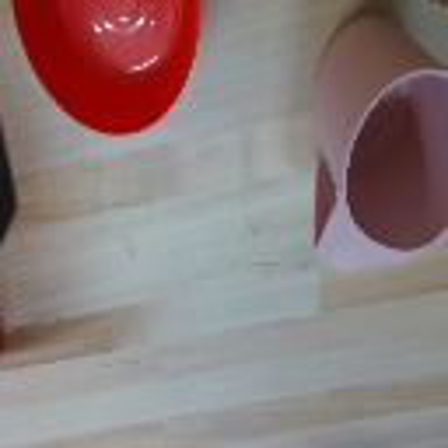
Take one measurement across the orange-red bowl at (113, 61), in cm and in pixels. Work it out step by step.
Real size ≈ 10.1 cm
Edges: (33, 66), (190, 66)
Size in pixels = 190 - 33 = 157 px
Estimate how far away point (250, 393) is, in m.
0.416
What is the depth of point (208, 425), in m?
0.430
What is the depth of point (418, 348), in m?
0.397
